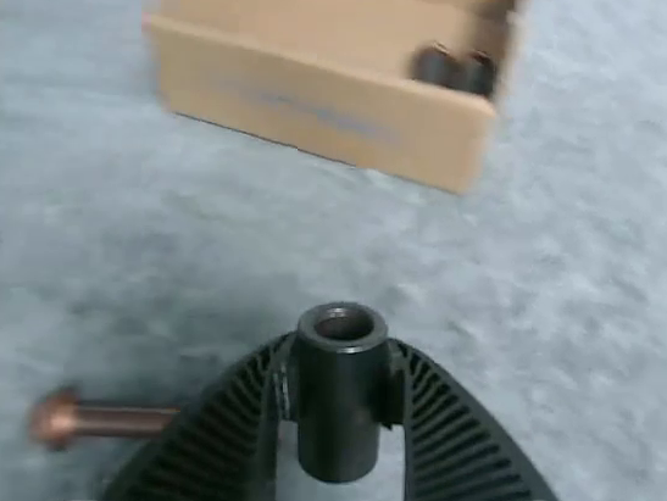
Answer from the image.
depth of the sleeve at <337, 424>
(in inches) Round it.
Answer:
Approximately 4 inches.
Now find how far the sleeve at <337, 424> is from the point at <429, 161>. (in inches) Round it.
Answer:
approx 6 inches
The point at <445, 78> to the point at <337, 457>, how far? (in inches) Round it.
Answer:
About 8 inches apart.
